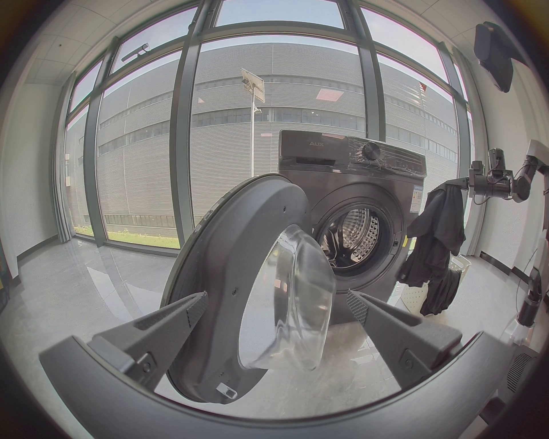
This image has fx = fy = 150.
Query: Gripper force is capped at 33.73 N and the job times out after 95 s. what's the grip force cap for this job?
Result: The grip force cap is 33.73 N.
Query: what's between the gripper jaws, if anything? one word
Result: Door
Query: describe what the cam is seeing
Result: A dark front-loading washing machine stands open in front of tall windows, with gripper jaws in the foreground and a robot arm holding dark clothing over a light basket on the right.
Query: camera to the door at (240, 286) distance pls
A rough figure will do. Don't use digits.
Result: five inches
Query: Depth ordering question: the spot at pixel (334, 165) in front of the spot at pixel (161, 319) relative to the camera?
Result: no
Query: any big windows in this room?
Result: Yes, tall ones at the back.
